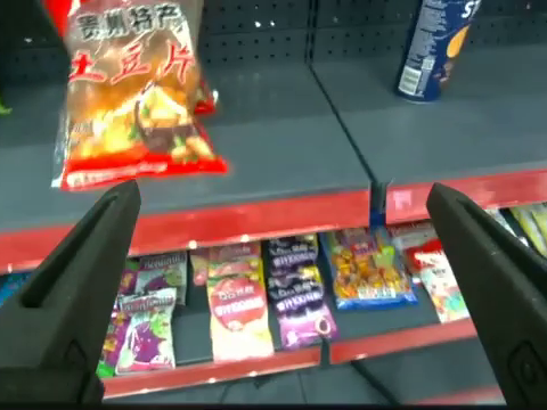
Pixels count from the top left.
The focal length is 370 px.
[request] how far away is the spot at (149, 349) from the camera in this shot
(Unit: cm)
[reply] roughly 65.1 cm
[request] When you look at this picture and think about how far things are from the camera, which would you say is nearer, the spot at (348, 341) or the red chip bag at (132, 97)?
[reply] the red chip bag at (132, 97)
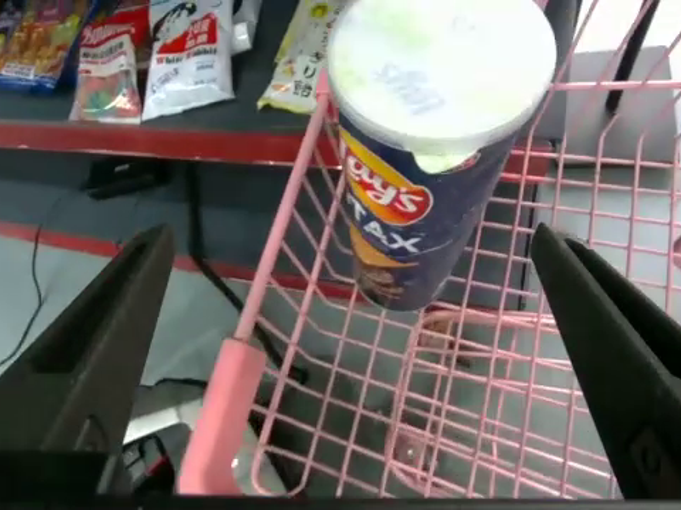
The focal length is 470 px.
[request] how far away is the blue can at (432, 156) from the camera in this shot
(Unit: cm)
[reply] roughly 14.0 cm
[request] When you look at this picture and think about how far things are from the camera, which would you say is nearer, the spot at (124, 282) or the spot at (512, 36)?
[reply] the spot at (124, 282)
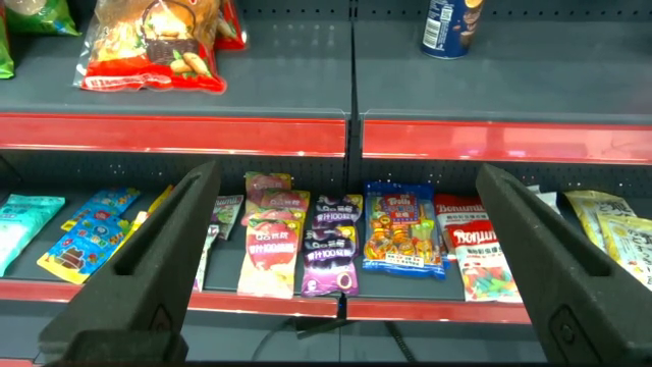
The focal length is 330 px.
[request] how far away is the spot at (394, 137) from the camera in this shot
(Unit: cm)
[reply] roughly 35.1 cm
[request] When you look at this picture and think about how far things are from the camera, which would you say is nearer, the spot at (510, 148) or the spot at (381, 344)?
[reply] the spot at (510, 148)
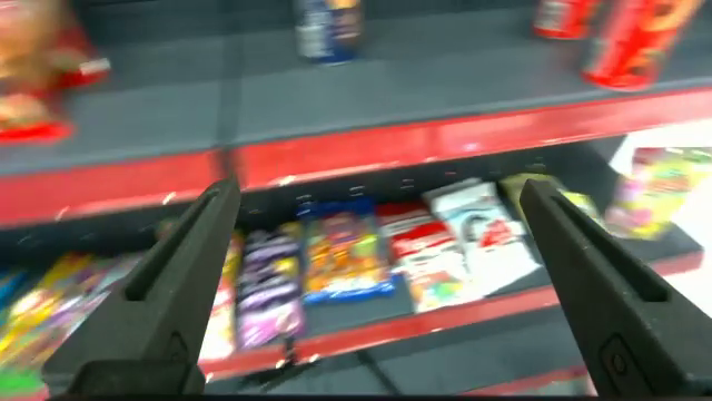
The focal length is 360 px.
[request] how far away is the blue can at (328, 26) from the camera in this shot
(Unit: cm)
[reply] roughly 42.4 cm
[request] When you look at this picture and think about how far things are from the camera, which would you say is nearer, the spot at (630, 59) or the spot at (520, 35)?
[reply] the spot at (630, 59)
